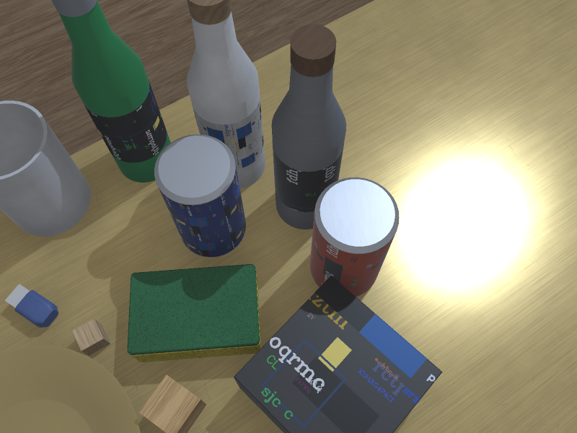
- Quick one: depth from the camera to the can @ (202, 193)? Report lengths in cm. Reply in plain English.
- The camera is 43 cm from the can @ (202, 193).
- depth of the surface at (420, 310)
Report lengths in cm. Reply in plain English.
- Somewhere near 52 cm.
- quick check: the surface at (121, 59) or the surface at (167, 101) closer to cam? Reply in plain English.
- The surface at (121, 59), it seems.
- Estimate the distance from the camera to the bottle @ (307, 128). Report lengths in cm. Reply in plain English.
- Its depth is about 41 cm.
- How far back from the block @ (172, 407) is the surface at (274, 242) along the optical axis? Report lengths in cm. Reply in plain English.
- About 10 cm.
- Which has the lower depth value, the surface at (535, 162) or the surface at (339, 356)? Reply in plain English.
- Closer: the surface at (339, 356)
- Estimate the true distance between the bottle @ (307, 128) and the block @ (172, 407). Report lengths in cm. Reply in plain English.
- Somewhere around 25 cm.
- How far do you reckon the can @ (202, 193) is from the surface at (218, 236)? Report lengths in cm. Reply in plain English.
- I get 7 cm.
